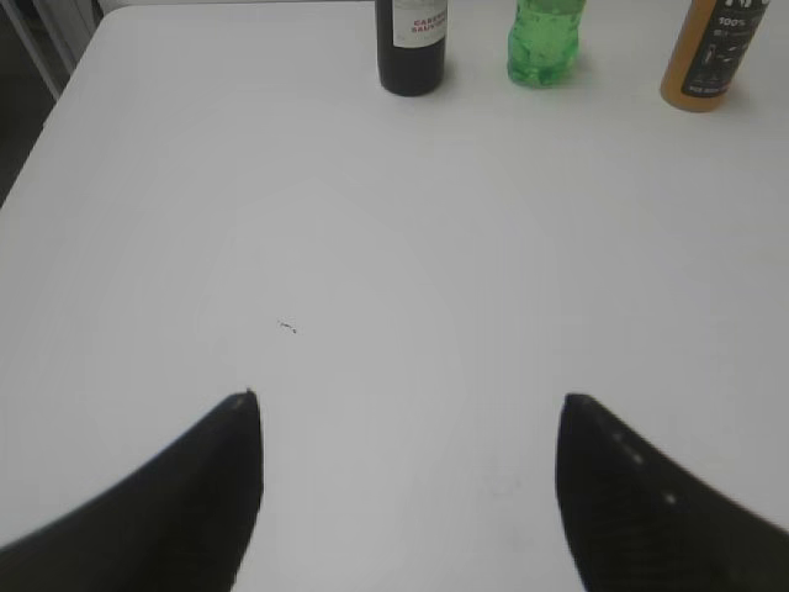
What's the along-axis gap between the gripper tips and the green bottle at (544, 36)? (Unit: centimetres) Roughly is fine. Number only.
43
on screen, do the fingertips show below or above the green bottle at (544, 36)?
below
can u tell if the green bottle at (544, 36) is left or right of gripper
right
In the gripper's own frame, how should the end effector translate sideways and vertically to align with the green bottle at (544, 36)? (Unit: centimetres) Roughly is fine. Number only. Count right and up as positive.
11, 8
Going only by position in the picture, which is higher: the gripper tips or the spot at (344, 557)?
the gripper tips
